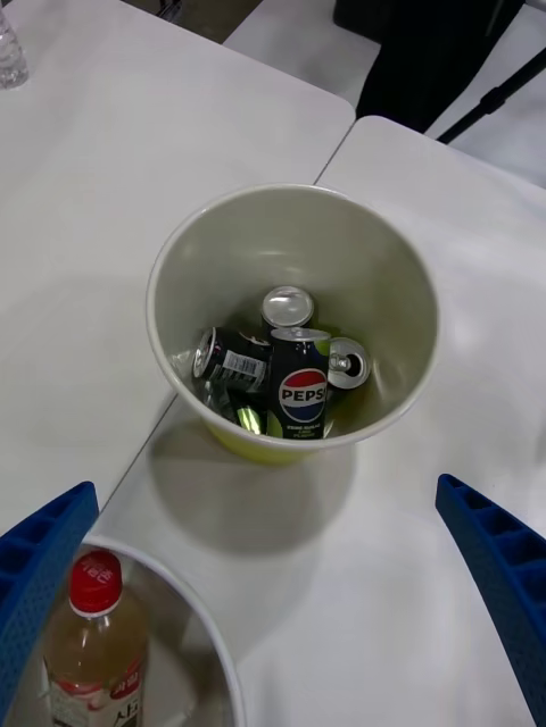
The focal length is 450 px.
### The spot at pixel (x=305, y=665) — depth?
0.42 m.

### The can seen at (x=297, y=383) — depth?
0.37 m.

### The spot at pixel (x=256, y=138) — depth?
0.67 m.

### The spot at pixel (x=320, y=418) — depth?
0.38 m.

